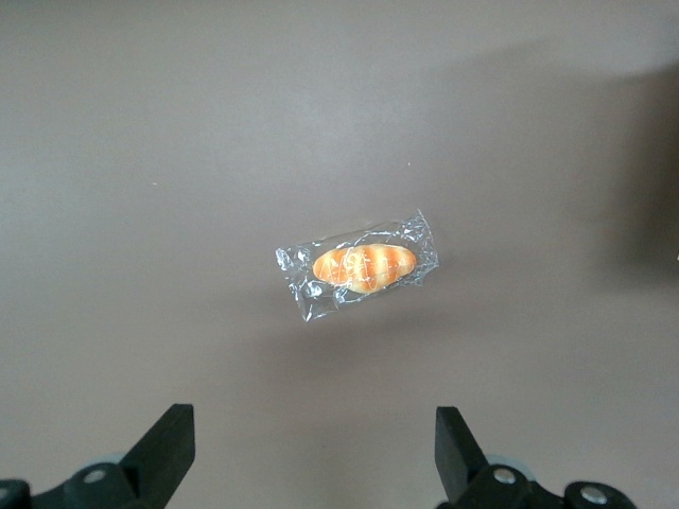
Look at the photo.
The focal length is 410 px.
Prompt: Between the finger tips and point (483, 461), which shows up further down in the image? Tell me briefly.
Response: In the image, point (483, 461) appears further down.

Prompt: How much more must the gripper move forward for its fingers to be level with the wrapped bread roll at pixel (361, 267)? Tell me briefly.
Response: 35.5 centimeters ahead.

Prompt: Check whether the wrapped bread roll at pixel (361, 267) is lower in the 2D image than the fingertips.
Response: No.

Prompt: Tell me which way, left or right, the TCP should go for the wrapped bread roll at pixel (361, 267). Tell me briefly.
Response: Right, no doubt.

